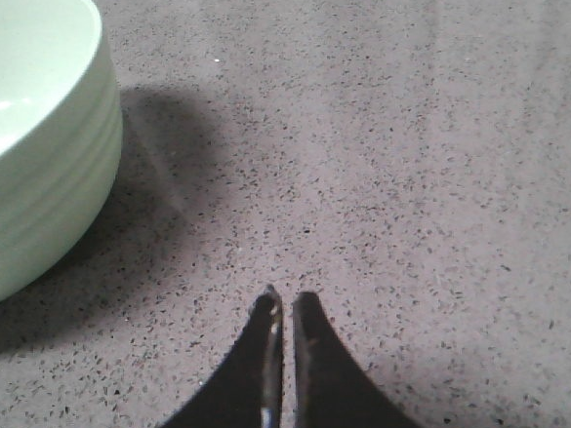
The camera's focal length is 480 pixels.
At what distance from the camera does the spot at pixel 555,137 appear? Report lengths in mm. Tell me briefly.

The z-distance from the camera to the spot at pixel 555,137 is 251 mm.

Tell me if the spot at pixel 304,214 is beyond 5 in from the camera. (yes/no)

yes

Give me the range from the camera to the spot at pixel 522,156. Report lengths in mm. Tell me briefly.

The estimated depth of the spot at pixel 522,156 from the camera is 247 mm.

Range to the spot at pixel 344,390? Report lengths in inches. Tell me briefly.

The spot at pixel 344,390 has a depth from the camera of 2.9 in.

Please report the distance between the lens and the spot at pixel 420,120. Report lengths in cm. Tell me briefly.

Seen from the camera, the spot at pixel 420,120 lies at a depth of 27.7 cm.

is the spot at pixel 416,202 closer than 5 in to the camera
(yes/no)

no

